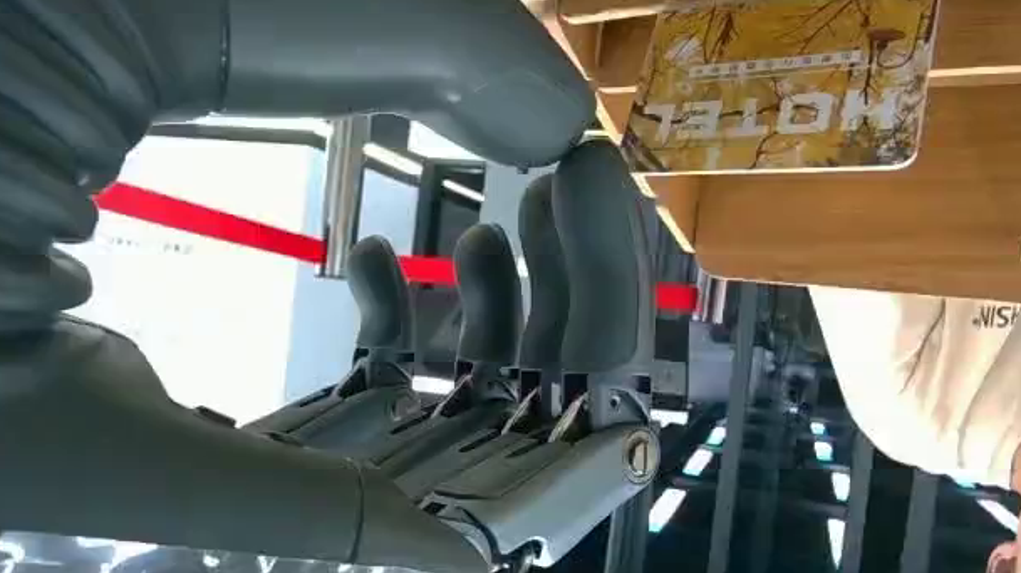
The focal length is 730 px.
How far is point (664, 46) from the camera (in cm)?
14.8
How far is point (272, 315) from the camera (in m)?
3.161
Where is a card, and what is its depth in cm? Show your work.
Location: (785, 74)
Edges: (639, 79), (926, 72)
Span in pixels = sqrt((926 - 639)^2 + (79 - 72)^2) = 287 px
Actual span ≈ 5.3 cm
Distance from the camera = focal length * actual span / span in pixels = 730 * 5.3 / 287 = 13.5 cm
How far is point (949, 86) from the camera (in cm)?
20.7
